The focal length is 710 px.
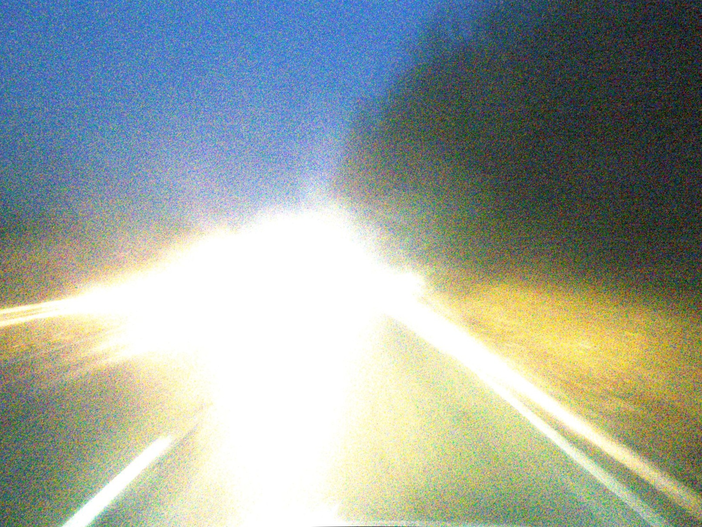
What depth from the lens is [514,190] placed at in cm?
2971

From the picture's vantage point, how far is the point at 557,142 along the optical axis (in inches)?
977

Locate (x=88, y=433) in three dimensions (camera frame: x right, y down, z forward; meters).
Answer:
(-2.35, 1.45, 6.41)

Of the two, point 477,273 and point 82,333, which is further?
point 477,273

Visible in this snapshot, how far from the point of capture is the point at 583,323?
11579 millimetres

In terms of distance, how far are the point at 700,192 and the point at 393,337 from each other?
21.1ft

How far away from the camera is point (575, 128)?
22.7 metres

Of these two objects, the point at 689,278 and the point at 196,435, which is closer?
the point at 196,435

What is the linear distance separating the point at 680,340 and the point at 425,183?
3974cm

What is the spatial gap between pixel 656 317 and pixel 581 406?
3.27 meters

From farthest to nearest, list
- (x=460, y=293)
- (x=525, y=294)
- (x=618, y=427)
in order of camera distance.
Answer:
(x=460, y=293) → (x=525, y=294) → (x=618, y=427)

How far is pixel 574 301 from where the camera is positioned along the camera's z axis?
1334 cm

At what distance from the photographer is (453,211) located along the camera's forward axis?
48.5 meters

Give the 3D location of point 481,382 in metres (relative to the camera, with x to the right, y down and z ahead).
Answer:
(1.70, 1.48, 9.23)

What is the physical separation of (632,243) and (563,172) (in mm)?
10181

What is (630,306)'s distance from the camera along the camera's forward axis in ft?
35.8

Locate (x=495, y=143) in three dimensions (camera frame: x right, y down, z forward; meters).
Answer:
(5.79, -4.57, 28.20)

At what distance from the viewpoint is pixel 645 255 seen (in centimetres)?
1300

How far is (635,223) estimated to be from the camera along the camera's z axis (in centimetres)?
1664

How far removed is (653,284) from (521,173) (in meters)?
20.7

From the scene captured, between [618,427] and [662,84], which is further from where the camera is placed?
[662,84]

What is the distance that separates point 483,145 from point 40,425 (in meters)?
26.8

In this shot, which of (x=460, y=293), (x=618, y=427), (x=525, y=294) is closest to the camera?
(x=618, y=427)
